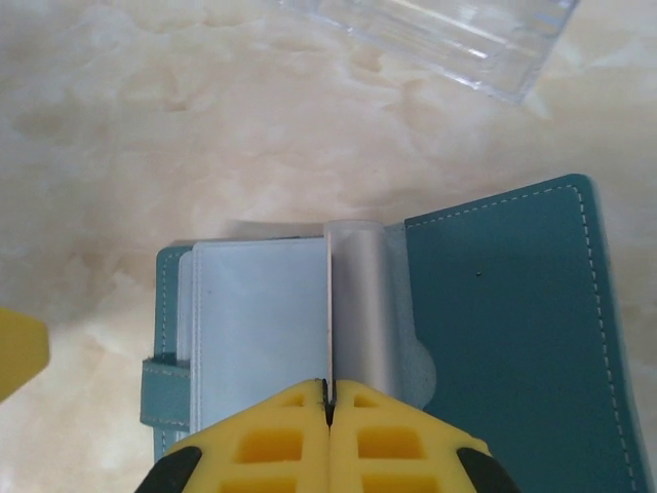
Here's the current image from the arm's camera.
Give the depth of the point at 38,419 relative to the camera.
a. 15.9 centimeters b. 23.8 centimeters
a
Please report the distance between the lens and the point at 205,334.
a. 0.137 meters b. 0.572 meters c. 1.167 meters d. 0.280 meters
a
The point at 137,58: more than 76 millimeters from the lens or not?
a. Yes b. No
a
